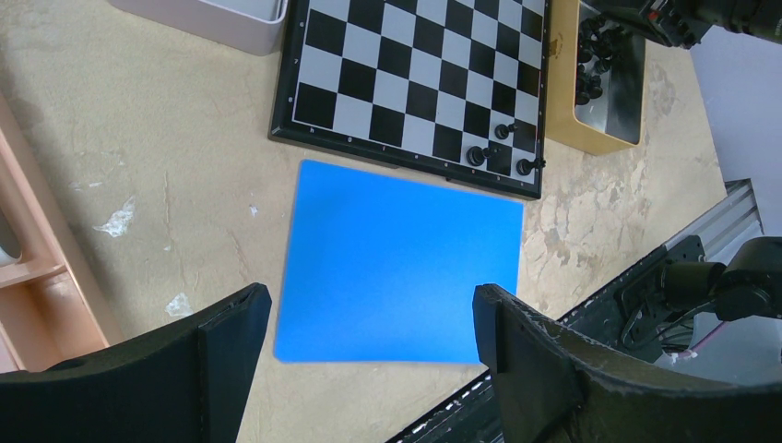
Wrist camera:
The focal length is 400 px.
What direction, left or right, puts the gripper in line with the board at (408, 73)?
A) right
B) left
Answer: A)
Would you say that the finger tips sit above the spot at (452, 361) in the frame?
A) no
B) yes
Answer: B)
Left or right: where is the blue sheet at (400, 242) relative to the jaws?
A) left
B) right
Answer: B)
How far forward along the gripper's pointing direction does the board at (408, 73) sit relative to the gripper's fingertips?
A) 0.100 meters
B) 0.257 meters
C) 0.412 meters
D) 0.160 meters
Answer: B)
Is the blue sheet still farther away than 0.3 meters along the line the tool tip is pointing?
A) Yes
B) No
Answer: B)
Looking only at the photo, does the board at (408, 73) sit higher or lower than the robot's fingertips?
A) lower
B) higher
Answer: B)
